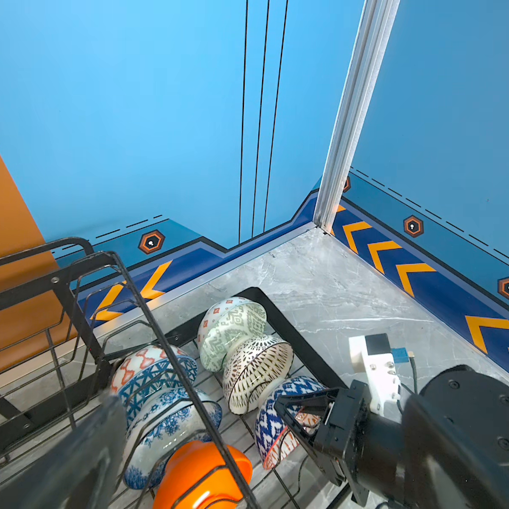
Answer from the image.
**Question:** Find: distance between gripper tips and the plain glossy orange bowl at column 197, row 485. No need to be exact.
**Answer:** Roughly 25 cm.

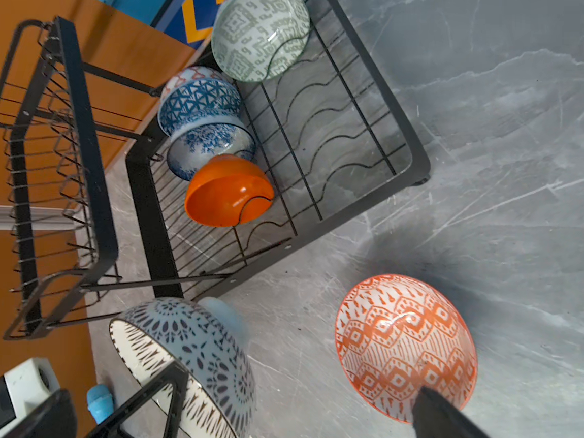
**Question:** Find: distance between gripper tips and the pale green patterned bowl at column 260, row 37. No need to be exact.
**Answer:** Roughly 43 cm.

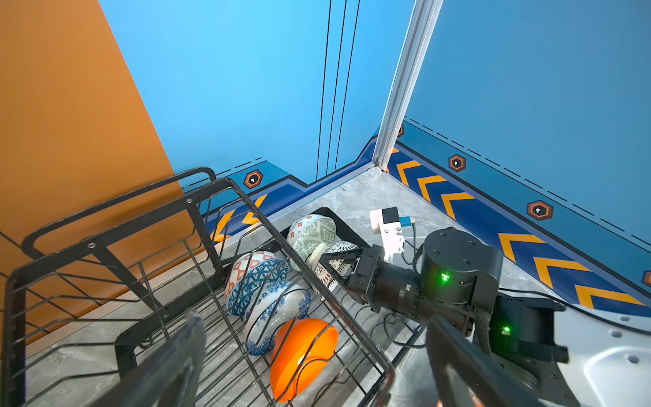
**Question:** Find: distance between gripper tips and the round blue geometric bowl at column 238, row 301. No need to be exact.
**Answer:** Roughly 30 cm.

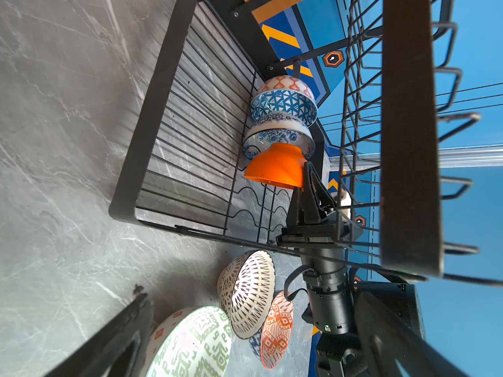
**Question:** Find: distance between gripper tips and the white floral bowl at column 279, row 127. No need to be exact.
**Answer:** Roughly 24 cm.

